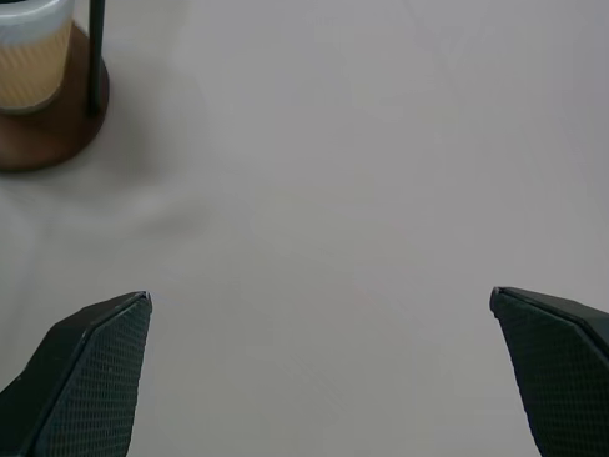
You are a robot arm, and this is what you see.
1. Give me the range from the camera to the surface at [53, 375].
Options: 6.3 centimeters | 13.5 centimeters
6.3 centimeters
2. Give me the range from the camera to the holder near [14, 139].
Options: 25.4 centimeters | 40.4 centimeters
25.4 centimeters
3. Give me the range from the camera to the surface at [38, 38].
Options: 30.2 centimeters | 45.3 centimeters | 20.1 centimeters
20.1 centimeters
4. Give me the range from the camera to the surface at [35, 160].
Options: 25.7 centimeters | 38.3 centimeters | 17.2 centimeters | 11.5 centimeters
25.7 centimeters
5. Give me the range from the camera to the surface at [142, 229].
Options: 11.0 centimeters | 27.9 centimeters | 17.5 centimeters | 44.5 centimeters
27.9 centimeters
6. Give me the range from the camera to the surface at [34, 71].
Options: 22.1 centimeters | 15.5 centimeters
22.1 centimeters
